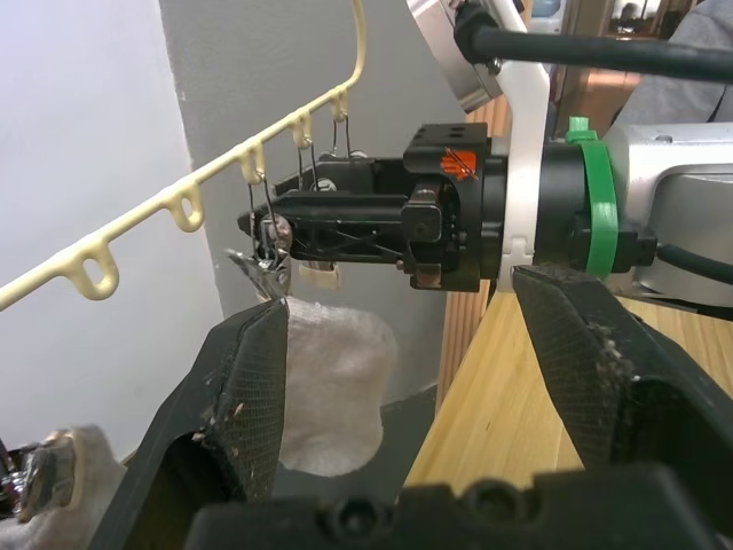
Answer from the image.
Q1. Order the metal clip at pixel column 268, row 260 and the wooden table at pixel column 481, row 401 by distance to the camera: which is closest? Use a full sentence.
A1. Depth-wise, of the metal clip at pixel column 268, row 260 and the wooden table at pixel column 481, row 401, the nearer is the metal clip.

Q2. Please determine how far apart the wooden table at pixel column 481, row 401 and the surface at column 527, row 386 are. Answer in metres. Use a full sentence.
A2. A string stretched from the wooden table at pixel column 481, row 401 to the surface at column 527, row 386 would measure 0.047m.

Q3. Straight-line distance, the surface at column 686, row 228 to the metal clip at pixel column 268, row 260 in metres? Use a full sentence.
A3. Between the surface at column 686, row 228 and the metal clip at pixel column 268, row 260, the distance is 0.125m.

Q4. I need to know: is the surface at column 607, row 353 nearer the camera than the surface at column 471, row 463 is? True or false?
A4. True

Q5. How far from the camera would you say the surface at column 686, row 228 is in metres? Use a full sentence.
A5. The surface at column 686, row 228 lies at roughly 0.122m from the camera.

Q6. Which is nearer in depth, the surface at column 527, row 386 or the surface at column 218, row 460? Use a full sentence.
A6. Between the surface at column 218, row 460 and the surface at column 527, row 386, the nearer to the camera turns out to be the surface at column 218, row 460.

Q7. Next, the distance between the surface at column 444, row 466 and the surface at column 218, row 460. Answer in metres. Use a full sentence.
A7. Measured point to point, the surface at column 444, row 466 and the surface at column 218, row 460 are 0.276m apart.

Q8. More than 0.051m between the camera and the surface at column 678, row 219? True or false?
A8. True

